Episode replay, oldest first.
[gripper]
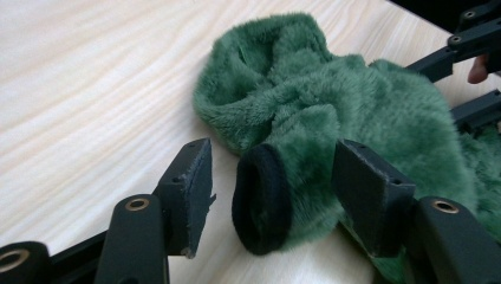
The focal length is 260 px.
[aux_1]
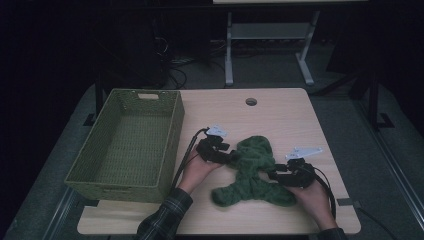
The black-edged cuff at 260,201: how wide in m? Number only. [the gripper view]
0.030

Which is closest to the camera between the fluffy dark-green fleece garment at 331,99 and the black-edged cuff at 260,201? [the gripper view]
black-edged cuff

